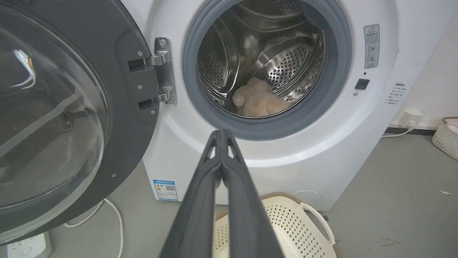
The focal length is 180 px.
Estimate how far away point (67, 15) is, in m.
0.211
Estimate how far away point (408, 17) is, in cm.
26.8
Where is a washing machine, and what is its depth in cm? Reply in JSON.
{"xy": [107, 59], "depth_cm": 26.2}
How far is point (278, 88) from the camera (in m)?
0.764
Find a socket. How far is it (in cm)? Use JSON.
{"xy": [412, 115], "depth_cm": 92.7}
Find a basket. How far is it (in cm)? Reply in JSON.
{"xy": [302, 242], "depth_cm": 49.4}
